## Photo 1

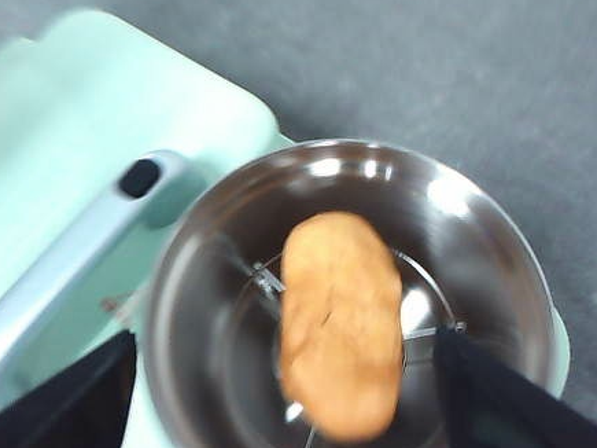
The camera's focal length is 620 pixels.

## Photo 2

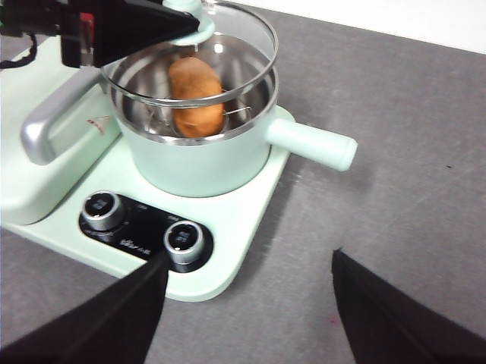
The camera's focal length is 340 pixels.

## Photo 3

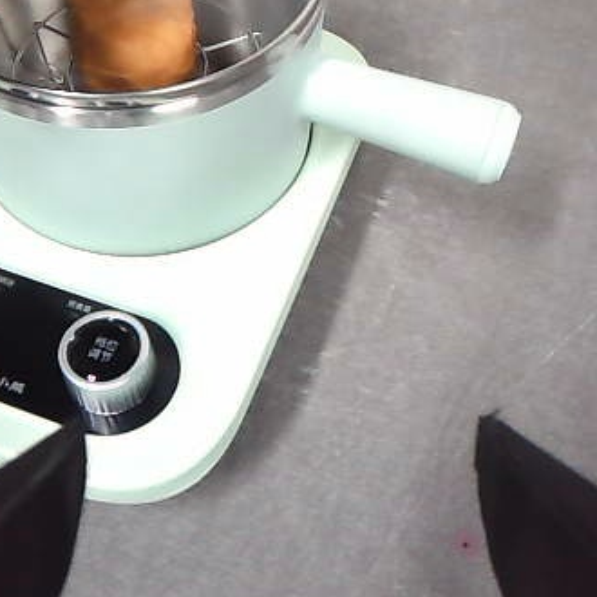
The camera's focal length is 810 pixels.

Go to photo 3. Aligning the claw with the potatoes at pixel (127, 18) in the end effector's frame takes fifty-six millimetres left and forty-three millimetres up.
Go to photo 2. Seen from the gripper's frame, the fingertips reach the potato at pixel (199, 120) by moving forty-six millimetres left, eleven millimetres up and two hundred eight millimetres forward.
